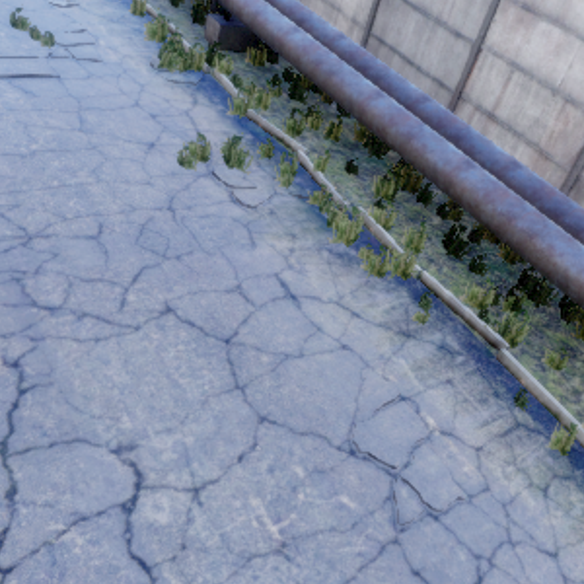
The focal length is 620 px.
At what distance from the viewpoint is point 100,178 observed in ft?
26.4

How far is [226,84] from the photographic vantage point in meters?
11.1

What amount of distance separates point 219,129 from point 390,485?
21.3ft

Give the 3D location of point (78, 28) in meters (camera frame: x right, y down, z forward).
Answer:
(-3.68, -4.66, 11.44)

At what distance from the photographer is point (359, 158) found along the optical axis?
1040 centimetres

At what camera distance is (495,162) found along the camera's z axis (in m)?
8.67

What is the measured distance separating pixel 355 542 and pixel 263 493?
83 centimetres

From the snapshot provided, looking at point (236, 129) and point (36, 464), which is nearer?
point (36, 464)

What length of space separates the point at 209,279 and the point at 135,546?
10.3 feet

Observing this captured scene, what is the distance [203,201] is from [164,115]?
7.67 ft

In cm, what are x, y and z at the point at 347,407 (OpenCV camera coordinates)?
(56, 112, 602)

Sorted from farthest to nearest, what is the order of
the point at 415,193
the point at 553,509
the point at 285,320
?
1. the point at 415,193
2. the point at 285,320
3. the point at 553,509

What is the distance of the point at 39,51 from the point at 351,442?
27.1 ft

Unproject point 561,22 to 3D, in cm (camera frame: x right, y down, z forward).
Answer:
(435, -433, 951)

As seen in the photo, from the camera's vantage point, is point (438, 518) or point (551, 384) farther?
point (551, 384)

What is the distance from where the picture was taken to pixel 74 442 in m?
5.11

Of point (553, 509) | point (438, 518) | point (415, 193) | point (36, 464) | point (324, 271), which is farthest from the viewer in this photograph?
point (415, 193)

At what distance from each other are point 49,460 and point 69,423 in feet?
1.18

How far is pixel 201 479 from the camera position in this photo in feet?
16.7

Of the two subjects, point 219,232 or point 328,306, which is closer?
point 328,306

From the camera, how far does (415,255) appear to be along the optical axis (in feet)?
27.8

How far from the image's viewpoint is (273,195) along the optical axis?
8763 mm

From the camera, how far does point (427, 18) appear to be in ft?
38.6
